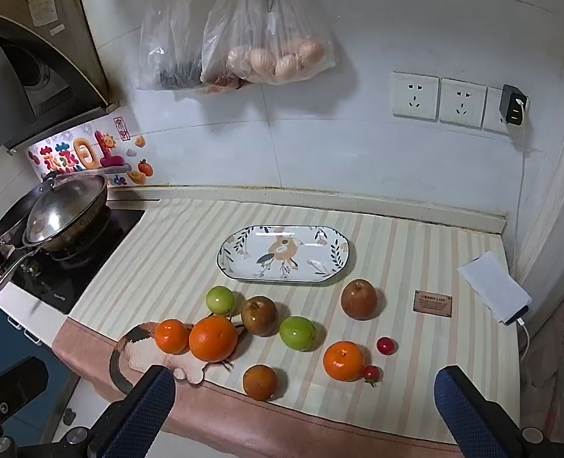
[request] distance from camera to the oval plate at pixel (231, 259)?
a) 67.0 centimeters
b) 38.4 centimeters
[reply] a
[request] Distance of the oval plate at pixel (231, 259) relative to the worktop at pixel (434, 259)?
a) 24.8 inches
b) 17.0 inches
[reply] b
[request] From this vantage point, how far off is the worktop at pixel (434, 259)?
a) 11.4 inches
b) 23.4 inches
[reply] b
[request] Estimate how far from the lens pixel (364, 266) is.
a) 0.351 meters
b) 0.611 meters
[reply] b
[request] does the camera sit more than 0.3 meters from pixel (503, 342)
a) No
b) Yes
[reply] b
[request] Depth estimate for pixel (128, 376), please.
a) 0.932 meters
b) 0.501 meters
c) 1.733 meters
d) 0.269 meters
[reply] b
